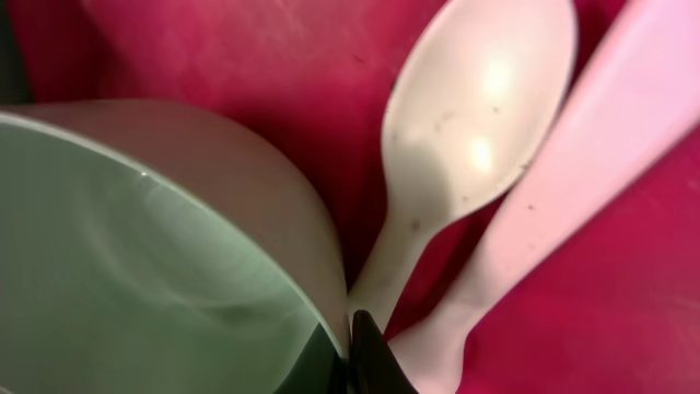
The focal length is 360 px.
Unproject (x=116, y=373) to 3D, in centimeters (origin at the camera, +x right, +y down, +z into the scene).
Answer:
(-7.8, 6.0, 11.9)

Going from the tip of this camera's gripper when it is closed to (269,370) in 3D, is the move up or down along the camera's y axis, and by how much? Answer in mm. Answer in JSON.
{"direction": "down", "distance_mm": 25}

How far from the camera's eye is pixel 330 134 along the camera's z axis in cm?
10.0

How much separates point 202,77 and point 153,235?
0.204 ft

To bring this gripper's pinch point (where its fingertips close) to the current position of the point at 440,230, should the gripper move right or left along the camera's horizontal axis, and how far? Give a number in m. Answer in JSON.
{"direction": "right", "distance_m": 0.025}

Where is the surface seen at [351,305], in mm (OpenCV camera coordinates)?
(2, 36, 117)

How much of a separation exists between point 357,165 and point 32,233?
0.108 m

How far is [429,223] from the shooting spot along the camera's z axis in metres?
0.093

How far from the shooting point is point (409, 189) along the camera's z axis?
9.0 centimetres

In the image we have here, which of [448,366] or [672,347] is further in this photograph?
[448,366]

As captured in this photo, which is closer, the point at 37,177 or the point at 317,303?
the point at 317,303

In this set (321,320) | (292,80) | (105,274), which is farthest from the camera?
(105,274)

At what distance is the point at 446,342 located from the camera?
0.351 feet

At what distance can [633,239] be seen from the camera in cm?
7.9

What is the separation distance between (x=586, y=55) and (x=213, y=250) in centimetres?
12.4

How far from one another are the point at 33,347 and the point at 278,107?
0.109 meters

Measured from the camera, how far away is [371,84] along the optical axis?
9.0cm

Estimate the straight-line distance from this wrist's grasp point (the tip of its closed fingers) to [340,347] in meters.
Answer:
0.024

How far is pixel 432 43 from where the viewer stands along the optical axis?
0.073m

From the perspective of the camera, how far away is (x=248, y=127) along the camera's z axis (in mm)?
110

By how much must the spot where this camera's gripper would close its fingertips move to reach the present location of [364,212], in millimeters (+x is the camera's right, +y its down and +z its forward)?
(6, -30, 11)

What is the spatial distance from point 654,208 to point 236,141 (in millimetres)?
95

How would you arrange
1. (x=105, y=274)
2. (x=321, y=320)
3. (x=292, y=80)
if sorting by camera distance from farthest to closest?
(x=105, y=274), (x=292, y=80), (x=321, y=320)

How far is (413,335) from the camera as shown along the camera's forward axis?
0.364ft

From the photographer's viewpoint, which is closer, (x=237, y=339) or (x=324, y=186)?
(x=324, y=186)

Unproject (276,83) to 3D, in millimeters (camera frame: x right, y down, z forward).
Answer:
(-20, -32, 101)
